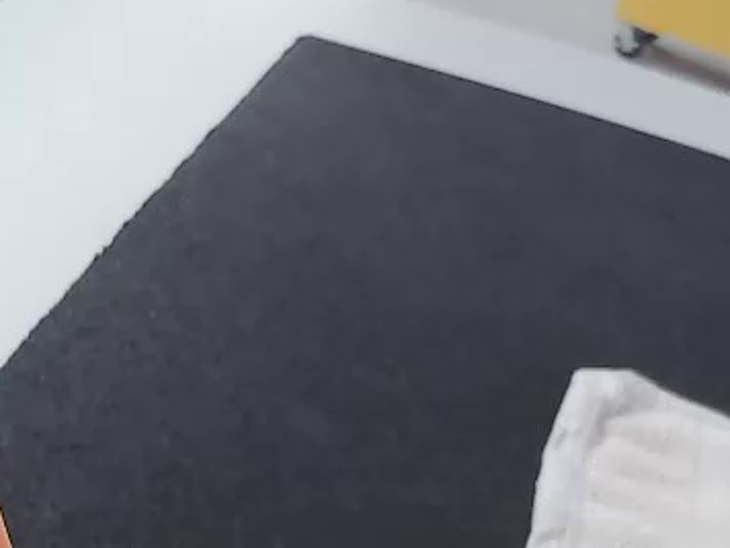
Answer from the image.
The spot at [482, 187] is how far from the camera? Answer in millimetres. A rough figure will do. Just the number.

691

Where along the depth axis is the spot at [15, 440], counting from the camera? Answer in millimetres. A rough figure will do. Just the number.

400

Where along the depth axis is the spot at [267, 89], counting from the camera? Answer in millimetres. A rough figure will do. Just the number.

762

